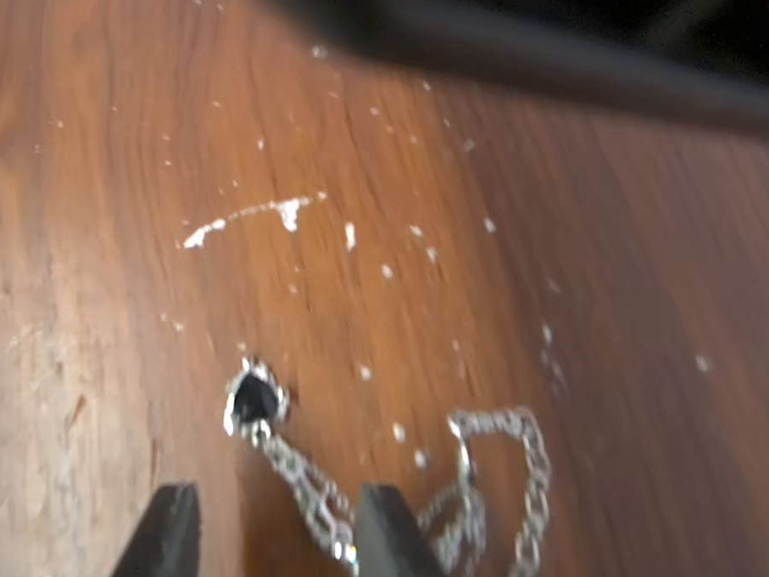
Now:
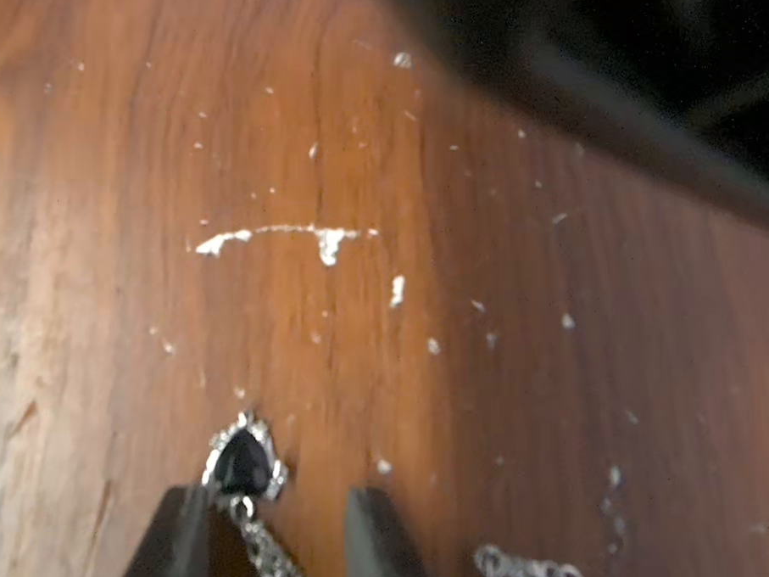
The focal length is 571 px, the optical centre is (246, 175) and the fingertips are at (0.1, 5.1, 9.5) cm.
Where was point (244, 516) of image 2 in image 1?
[264, 438]
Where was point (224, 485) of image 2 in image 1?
[243, 417]
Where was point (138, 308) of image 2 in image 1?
[148, 302]
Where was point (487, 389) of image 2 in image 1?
[435, 293]
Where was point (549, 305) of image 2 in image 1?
[473, 216]
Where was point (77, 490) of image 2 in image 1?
[130, 452]
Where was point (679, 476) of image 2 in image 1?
[598, 322]
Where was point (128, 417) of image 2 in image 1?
[158, 387]
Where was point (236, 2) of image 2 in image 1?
[174, 40]
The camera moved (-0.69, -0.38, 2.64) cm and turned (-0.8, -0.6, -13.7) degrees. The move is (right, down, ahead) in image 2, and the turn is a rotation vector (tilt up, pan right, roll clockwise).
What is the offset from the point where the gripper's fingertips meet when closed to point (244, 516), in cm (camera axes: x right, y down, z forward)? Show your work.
Same point in image 1: (264, 438)
Lens distortion: small
Corrected for the turn = (264, 438) rotated by (0.8, 0.6, 13.7) degrees = (208, 426)
Shift in y = 426 - 516 = -90 px
Pixels from centre = 426 - 175 = 251 px
Depth = (focal length * move down - pixels from centre * move ahead) / shift = (571 * (-0.38) - 251 * 2.64) / (-90) = (-216.98 - 662.64) / (-90) = -879.62 / (-90) = 9.8 cm
Right of the camera ~ 0.0 cm
Down from the camera ~ 5.5 cm
Offset = (right, down, depth) - fingertips = (0.0, 5.5, 9.8) - (0.1, 5.1, 9.5) = (-0.1, 0.4, 0.3) cm
Between the fingers? yes
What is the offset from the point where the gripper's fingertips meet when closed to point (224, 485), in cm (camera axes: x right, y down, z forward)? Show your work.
Same point in image 1: (243, 417)
Lens distortion: small
Corrected for the turn = (243, 417) rotated by (0.8, 0.6, 13.7) degrees = (193, 401)
Shift in y = 401 - 485 = -84 px
Pixels from centre = 401 - 175 = 226 px
Depth = (focal length * move down - pixels from centre * move ahead) / shift = (571 * (-0.38) - 226 * 2.64) / (-84) = (-216.98 - 596.64) / (-84) = -813.62 / (-84) = 9.7 cm
Right of the camera ~ -0.4 cm
Down from the camera ~ 4.9 cm
Offset = (right, down, depth) - fingertips = (-0.4, 4.9, 9.7) - (0.1, 5.1, 9.5) = (-0.5, -0.2, 0.2) cm
Between the fingers? yes
